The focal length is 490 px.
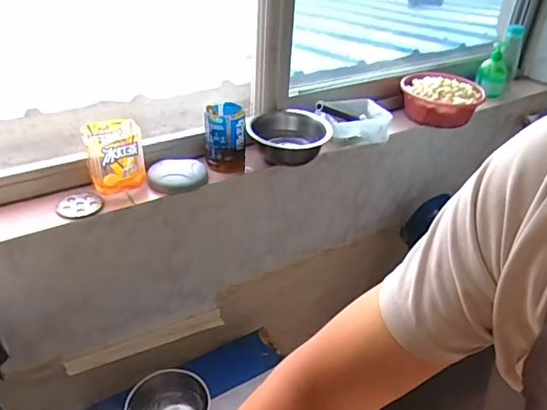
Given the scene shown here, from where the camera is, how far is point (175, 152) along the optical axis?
105.7 centimetres

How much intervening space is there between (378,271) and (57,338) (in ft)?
2.934

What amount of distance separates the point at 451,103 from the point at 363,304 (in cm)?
102.2

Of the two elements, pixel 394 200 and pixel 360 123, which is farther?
pixel 394 200

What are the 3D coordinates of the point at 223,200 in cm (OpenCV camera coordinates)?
(-10.6, -1.0, 104.4)

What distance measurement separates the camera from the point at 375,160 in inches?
49.25

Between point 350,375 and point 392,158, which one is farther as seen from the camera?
point 392,158

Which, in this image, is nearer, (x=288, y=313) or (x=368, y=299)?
(x=368, y=299)

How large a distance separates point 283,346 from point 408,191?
563 millimetres

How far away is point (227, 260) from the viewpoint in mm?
1142

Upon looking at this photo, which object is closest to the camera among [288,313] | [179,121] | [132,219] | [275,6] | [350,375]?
[350,375]

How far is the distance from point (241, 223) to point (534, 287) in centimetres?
85.6

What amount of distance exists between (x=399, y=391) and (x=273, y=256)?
2.802 feet

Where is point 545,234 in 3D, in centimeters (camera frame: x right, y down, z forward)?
(15.4, 1.7, 27.4)

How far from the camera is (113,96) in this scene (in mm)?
1068

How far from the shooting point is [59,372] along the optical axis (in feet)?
3.329

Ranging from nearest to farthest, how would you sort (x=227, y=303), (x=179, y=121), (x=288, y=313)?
(x=179, y=121), (x=227, y=303), (x=288, y=313)

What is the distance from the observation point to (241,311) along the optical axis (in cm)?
124.3

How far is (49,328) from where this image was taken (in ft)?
3.210

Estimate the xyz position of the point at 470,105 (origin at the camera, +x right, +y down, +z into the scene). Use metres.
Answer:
(0.527, -0.267, 1.302)

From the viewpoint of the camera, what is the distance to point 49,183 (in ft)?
3.154

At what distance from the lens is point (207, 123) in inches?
39.59

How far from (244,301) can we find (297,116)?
0.479 meters
